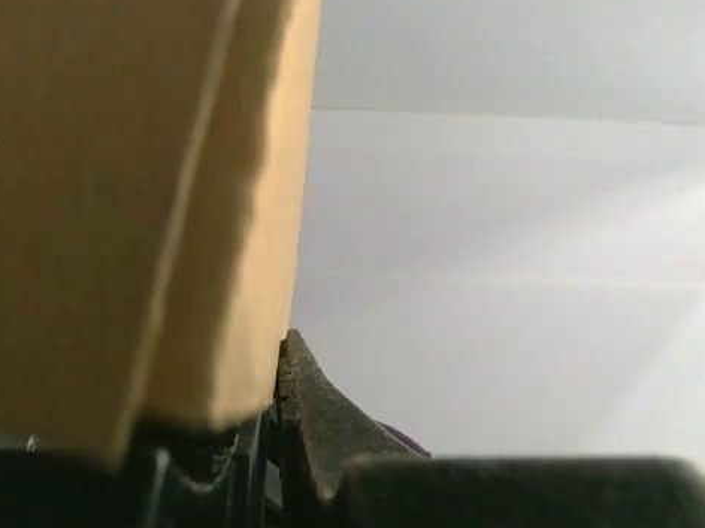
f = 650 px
Find the distance between pixel 559,82 and the camera. In centimetres, please.
84.3
how far away is pixel 418,15 from pixel 650,133
In centimetres, please.
40.1
What's the front-to-back distance from pixel 280,364 to pixel 613,190, relative to the camera in centimetres?
77.7
What's the depth to pixel 404,325 in centimetres?
81.8
I want the one farther from the camera, pixel 505,145 or pixel 418,15.
pixel 505,145
